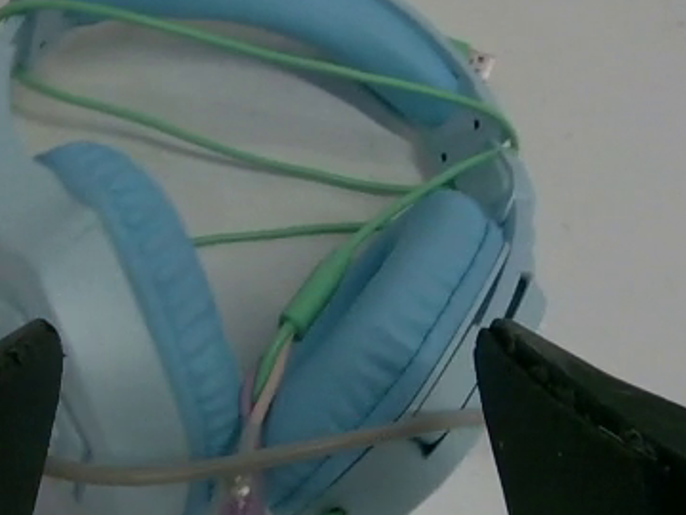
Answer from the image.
### From where this photo was taken, how far away is pixel (399, 397)? Give it in inches. Tell me briefly.
Pixel (399, 397) sits about 7.1in away.

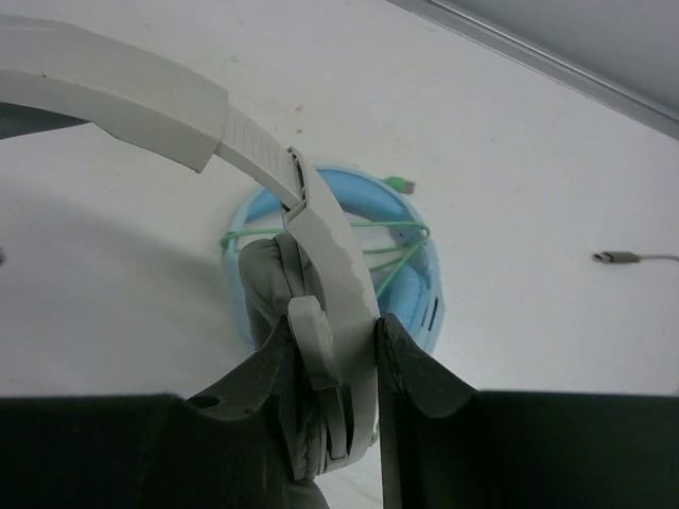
### From where this photo was taken, how far away is pixel (638, 108)? Give it in inches. Tell me briefly.
Pixel (638, 108) sits about 21.0in away.

